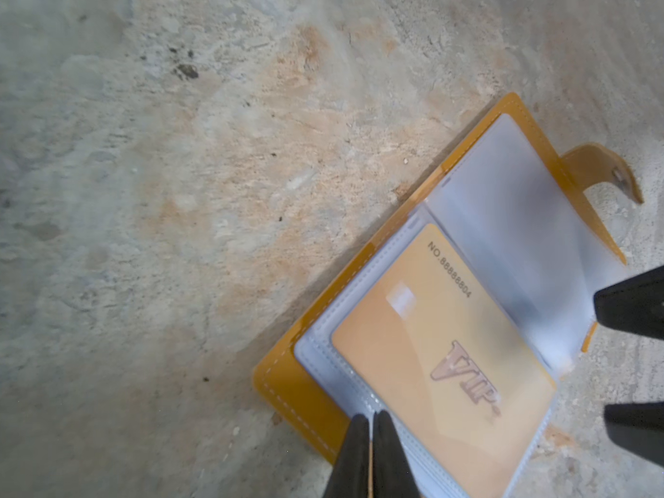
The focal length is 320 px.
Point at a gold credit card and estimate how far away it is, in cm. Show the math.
Pixel: (435, 347)
Endpoints: (379, 279), (527, 449)
Apparent span = √((527 - 379)² + (449 - 279)²) = 225 px
Actual span ≈ 8.7 cm
Distance from the camera = focal length × actual span / apparent span = 320 × 8.7 / 225 = 12.4 cm
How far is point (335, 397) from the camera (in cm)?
10.2
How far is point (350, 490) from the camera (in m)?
0.064
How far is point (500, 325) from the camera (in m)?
0.127
